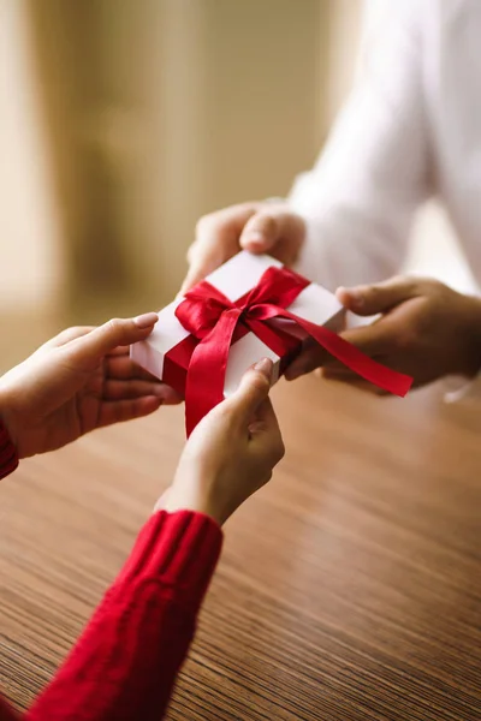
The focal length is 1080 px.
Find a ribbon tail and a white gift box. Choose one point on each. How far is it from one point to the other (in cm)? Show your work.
Ribbon tail: at (349, 355), depth ≈ 76.9 cm
White gift box: at (249, 343), depth ≈ 75.9 cm
Offset in the image plane ≈ 7.2 cm
Depth offset = 76.9 − 75.9 = 1.0 cm
Total distance = √(offset in the image plane² + depth offset²) = √(7.2² + 1.0²) = 7.3 cm
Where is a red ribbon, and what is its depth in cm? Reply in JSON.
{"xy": [255, 317], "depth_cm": 76.9}
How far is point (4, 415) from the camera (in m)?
0.720
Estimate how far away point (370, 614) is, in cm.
73.5
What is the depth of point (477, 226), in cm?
100.0
